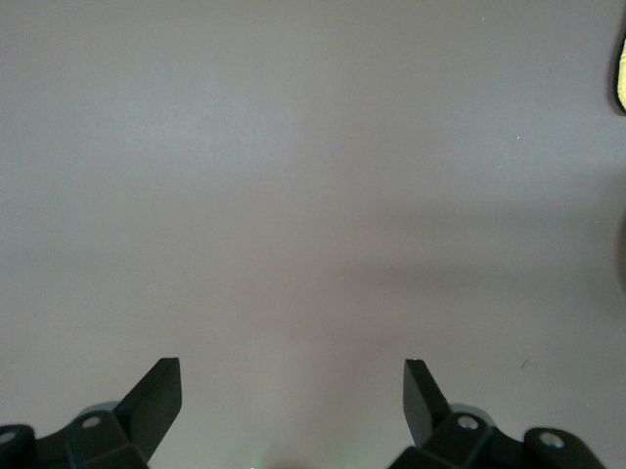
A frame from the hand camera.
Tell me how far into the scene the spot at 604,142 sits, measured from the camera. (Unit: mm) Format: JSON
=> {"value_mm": 578}
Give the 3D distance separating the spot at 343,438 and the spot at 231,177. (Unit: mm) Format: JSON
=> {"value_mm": 499}
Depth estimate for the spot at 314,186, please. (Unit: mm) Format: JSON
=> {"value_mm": 597}
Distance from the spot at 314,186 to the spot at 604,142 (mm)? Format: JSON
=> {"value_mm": 452}
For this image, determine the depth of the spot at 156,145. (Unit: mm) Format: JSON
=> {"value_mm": 591}
